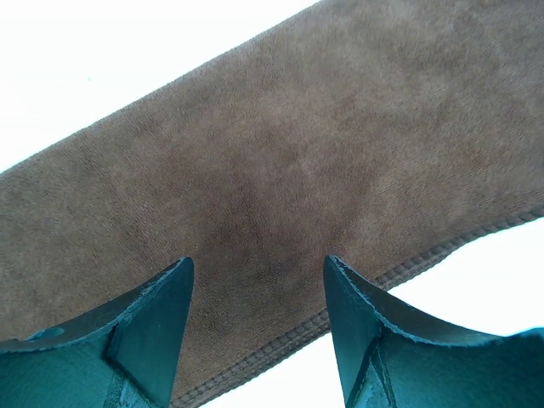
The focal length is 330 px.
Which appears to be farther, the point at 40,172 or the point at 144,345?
the point at 40,172

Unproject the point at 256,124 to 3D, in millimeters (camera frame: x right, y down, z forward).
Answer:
(-10, -40, 162)

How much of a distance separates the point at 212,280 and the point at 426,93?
150 millimetres

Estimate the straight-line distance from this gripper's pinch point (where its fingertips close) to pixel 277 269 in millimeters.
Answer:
32

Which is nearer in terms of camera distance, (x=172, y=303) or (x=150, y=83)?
(x=172, y=303)

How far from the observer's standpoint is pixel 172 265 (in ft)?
0.428

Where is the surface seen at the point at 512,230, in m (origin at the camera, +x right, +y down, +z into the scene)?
(0.144, 0.015, 0.201)

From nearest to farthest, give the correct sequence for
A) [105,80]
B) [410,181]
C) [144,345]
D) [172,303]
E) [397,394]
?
[397,394] < [144,345] < [172,303] < [105,80] < [410,181]

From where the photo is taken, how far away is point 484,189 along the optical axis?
0.192 m

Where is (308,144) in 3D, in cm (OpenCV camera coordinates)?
(1.6, -3.2, 16.8)

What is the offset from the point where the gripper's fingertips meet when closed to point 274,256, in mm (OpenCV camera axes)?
(7, 2, 28)

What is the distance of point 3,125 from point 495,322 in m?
0.290

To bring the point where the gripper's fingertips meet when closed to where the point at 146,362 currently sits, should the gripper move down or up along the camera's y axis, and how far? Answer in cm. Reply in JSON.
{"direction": "down", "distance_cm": 1.9}

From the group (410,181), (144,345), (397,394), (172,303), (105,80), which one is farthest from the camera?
(410,181)

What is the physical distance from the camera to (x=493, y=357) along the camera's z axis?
0.042 meters

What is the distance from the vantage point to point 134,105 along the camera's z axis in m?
0.151

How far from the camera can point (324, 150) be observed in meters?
0.170

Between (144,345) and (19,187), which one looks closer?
(144,345)

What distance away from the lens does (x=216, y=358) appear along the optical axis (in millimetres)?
181

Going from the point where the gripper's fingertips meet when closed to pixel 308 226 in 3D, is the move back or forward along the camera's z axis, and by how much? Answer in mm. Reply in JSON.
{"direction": "forward", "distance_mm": 28}

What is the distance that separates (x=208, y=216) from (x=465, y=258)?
0.154m

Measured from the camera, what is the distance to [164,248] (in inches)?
6.48

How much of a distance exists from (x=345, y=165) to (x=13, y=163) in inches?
6.15

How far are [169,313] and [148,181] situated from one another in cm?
7.2

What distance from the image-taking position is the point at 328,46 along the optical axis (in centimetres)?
16.1

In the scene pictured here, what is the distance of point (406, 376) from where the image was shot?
0.060 meters

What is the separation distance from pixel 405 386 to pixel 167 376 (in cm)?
8.1
